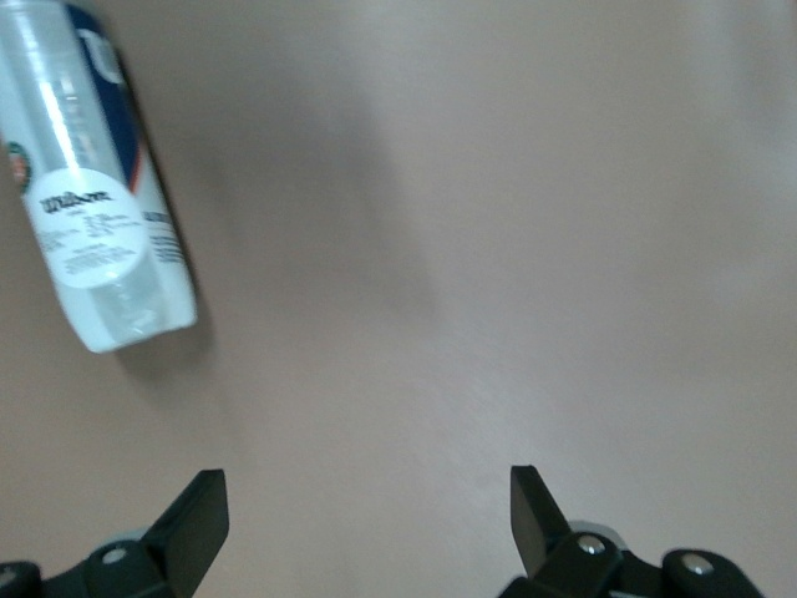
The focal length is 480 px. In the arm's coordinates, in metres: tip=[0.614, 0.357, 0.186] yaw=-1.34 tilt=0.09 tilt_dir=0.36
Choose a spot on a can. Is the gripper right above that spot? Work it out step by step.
Can: at (70, 131)
Going straight down, the gripper lands at: (387, 376)
Error right in the picture ~ -0.178 m
Error up in the picture ~ 0.155 m
Picture right, in the arm's axes = (cos(yaw), sin(yaw)) = (cos(-1.34), sin(-1.34)) = (0.229, -0.973)
Picture up, in the arm's axes = (-sin(yaw), cos(yaw)) = (0.973, 0.229)
Move = error right * picture right + error up * picture up = -0.178 * (0.229, -0.973) + 0.155 * (0.973, 0.229) = (0.110, 0.209) m
New position = tip + move = (0.614, 0.357) + (0.110, 0.209) = (0.724, 0.566) m
Distance to move = sqrt(0.110**2 + 0.209**2) = 0.236 m
Lined up (within 0.02 m)? 0.236 >= 0.02, so no
